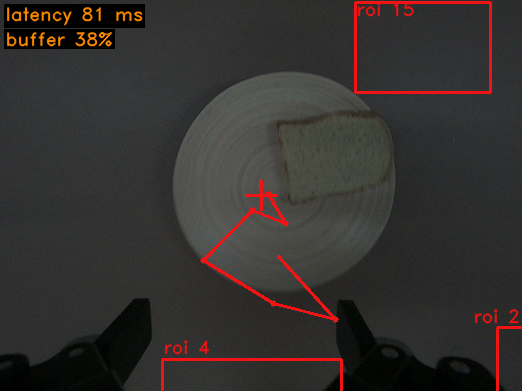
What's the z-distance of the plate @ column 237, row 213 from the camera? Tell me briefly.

Roughly 456 mm from the viewpoint.

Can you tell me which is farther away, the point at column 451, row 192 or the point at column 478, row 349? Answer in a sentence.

The point at column 478, row 349, it's more distant.

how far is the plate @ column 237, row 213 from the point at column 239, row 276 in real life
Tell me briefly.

Just about 96 mm.

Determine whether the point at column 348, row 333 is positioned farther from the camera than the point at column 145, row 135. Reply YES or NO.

NO

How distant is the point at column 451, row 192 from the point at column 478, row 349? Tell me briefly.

Looks like 315 mm.

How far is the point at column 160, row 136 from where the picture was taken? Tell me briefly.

About 438 mm.

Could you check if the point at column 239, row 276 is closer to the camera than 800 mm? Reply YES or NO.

YES

